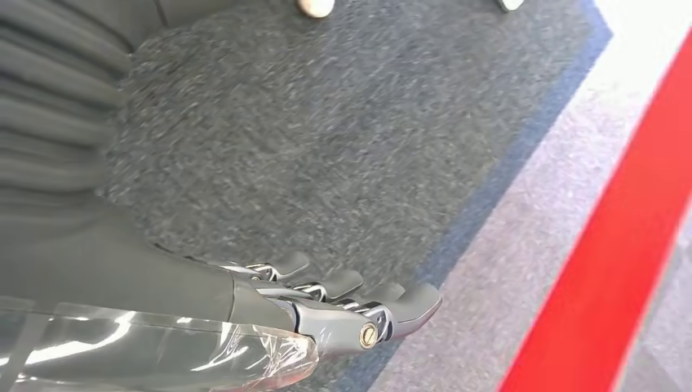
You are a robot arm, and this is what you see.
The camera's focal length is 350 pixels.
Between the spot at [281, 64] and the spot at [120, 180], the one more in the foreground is the spot at [120, 180].
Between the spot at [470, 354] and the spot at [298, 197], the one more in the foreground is the spot at [298, 197].
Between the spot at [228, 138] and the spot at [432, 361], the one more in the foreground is the spot at [228, 138].
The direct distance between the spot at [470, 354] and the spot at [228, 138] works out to 100 centimetres.
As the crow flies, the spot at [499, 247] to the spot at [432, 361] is 45 centimetres.
